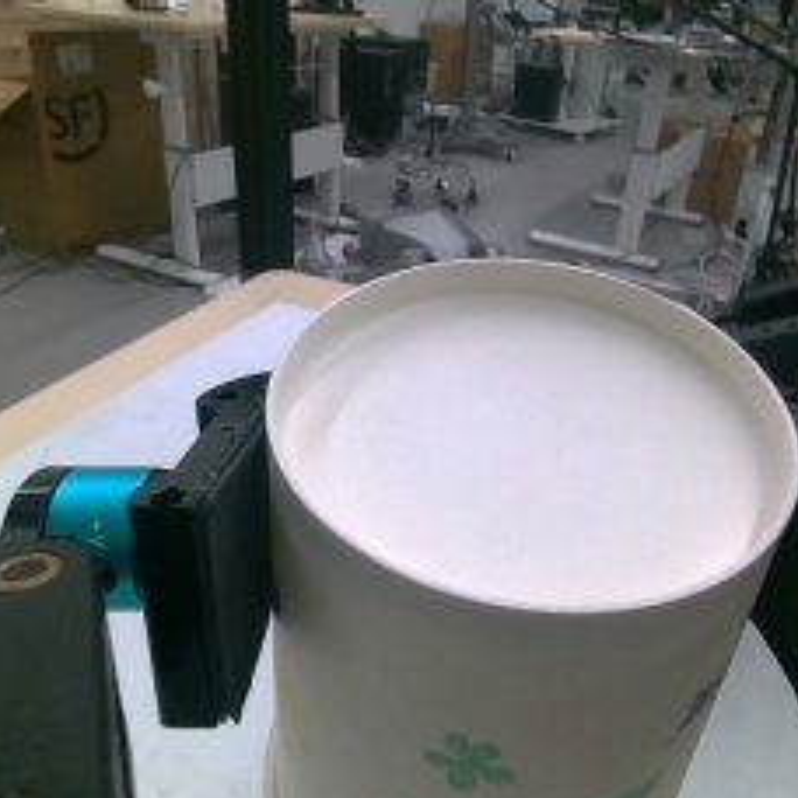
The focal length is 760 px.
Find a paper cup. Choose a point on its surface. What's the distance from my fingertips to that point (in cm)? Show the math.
Where the fingertips would meet: pixel (495, 469), depth ≈ 11.4 cm
Paper cup: pixel (537, 463), depth ≈ 8.5 cm
Ahead = object depth - fingertip depth = 8.5 - 11.4 = -2.9 cm
Right of the fingertips ≈ 0.2 cm
Down from the fingertips ≈ -0.2 cm
Straight-line distance = √(ahead² + right² + down²) = √((-2.9)² + 0.2² + (-0.2)²) = 2.9 cm
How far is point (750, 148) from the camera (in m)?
3.05
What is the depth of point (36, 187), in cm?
231.5
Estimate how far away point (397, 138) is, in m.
4.25
